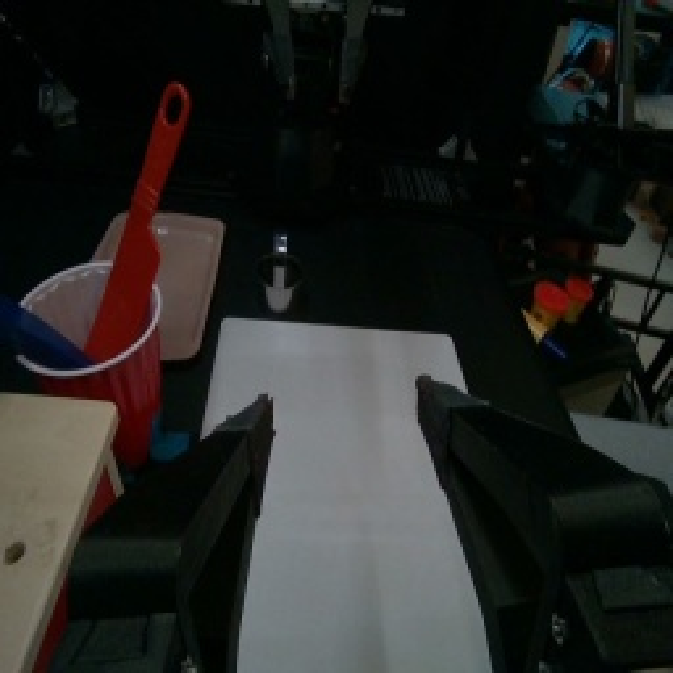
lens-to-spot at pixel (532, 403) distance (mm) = 460
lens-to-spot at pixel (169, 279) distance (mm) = 503
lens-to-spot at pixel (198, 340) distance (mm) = 438
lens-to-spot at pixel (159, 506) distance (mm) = 81
